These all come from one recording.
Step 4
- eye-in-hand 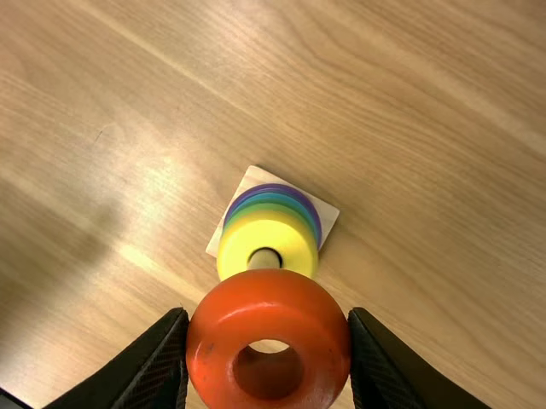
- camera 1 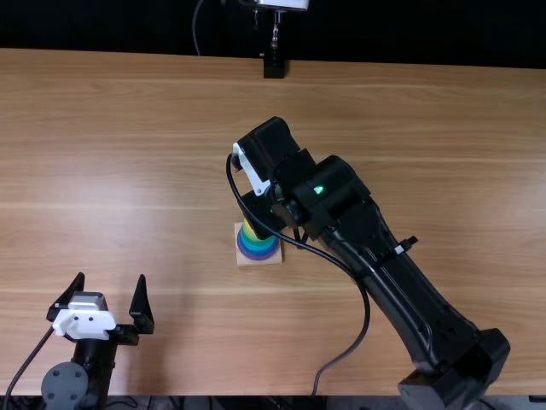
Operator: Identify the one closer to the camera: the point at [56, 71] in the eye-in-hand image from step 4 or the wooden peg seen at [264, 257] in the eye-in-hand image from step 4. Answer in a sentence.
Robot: The nearer to the camera, of the point at [56, 71] in the eye-in-hand image from step 4 and the wooden peg seen at [264, 257] in the eye-in-hand image from step 4, is the wooden peg seen at [264, 257] in the eye-in-hand image from step 4.
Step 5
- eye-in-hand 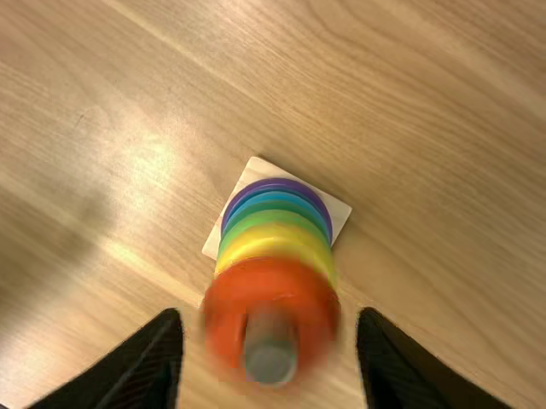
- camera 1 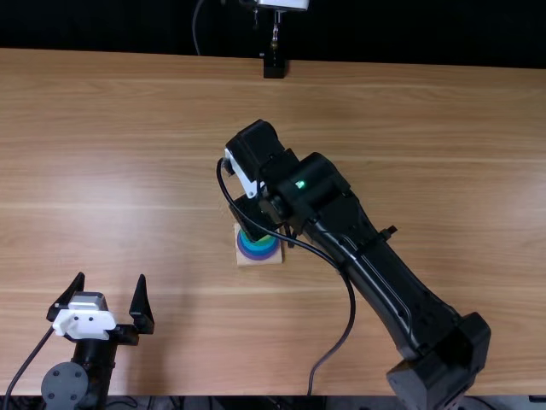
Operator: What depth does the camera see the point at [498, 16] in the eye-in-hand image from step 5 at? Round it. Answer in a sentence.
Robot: The depth of the point at [498, 16] in the eye-in-hand image from step 5 is 24 centimeters.
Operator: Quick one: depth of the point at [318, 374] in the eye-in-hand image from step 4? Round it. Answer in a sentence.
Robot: The camera is separated from the point at [318, 374] in the eye-in-hand image from step 4 by 9 centimeters.
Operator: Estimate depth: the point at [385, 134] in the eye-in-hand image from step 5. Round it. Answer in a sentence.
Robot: The point at [385, 134] in the eye-in-hand image from step 5 lies at roughly 25 centimeters from the camera.
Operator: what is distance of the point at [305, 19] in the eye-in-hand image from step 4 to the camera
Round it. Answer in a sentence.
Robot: The photo places the point at [305, 19] in the eye-in-hand image from step 4 at a depth of 28 centimeters.
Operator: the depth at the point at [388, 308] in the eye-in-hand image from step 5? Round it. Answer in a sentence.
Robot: The range from the camera to the point at [388, 308] in the eye-in-hand image from step 5 is 27 centimeters.
